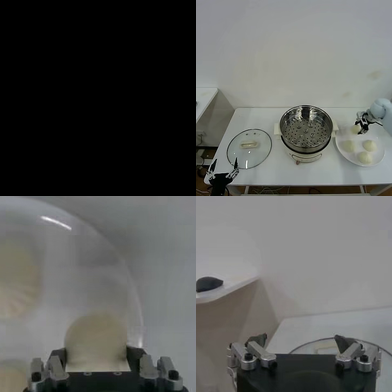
depth at the spot at [88, 203] = 25.2 centimetres
camera range to the spot at [25, 321] = 25.2 centimetres
the spot at [64, 233] distance from lens = 23.3 centimetres
camera-to-spot at [88, 197] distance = 25.1 centimetres
